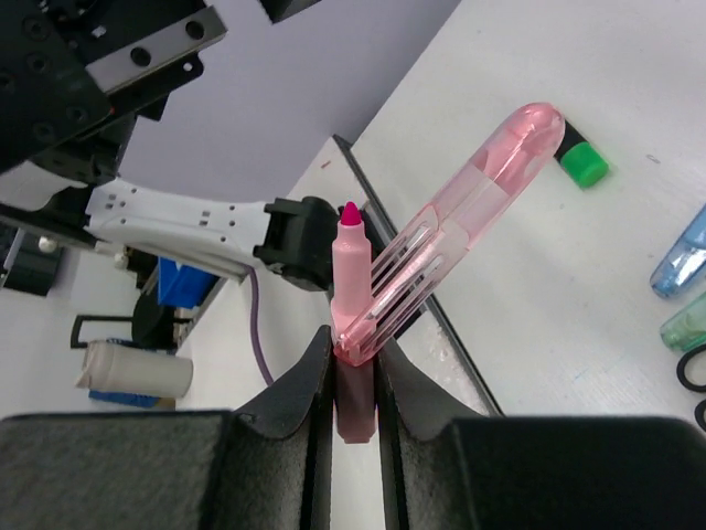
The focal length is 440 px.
which is deeper the green-capped highlighter at (583, 166) or the blue marker at (678, 265) Answer: the green-capped highlighter
which is deeper the pale-green marker at (686, 322) or the pink marker at (351, 271) Answer: the pale-green marker
which is deeper the surface at (342, 120) or the surface at (313, 223) Answer: the surface at (342, 120)
which is deeper the surface at (398, 361) or the surface at (314, 22) Answer: the surface at (314, 22)
which is deeper the surface at (67, 248) or the surface at (319, 258) Answer: the surface at (67, 248)
How much distance lies between the green-capped highlighter at (583, 166) and the surface at (313, 223), point to point? Answer: 9.6 in
